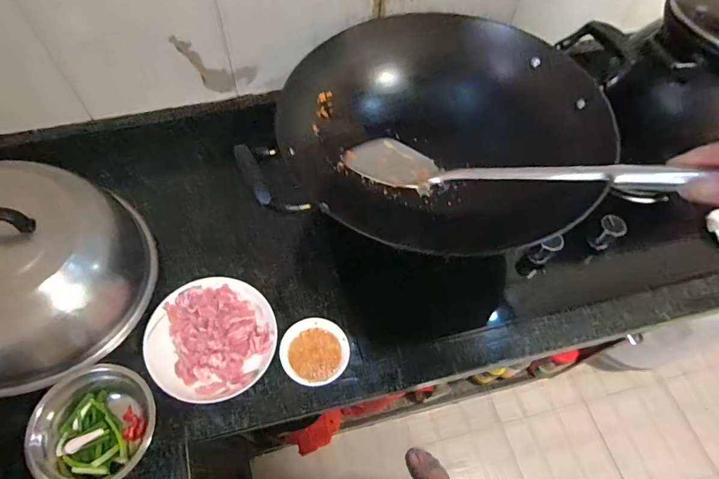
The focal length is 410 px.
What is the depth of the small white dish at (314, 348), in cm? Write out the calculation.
Endpoints: (279, 352), (350, 352)
Actual span ≈ 10.4 cm
Span in pixels = 350 − 279 = 71 px
Distance from the camera = focal length × actual span / span in pixels = 410 × 10.4 / 71 = 60.1 cm
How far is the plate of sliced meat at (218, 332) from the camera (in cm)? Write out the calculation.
Endpoints: (142, 341), (277, 340)
Actual span ≈ 19.7 cm
Span in pixels = √((277 − 142)² + (341 − 340)²) = 135 px
Distance from the camera = focal length × actual span / span in pixels = 410 × 19.7 / 135 = 59.8 cm
